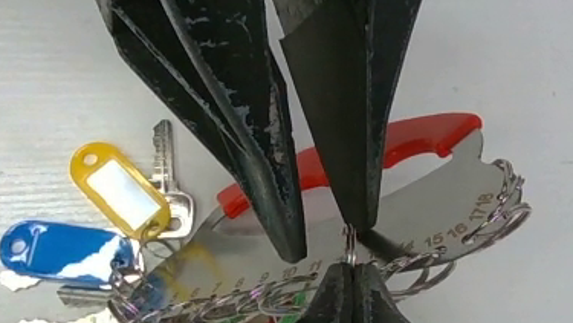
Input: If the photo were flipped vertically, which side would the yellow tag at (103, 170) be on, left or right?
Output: left
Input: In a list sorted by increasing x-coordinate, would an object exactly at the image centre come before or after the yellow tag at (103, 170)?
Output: after
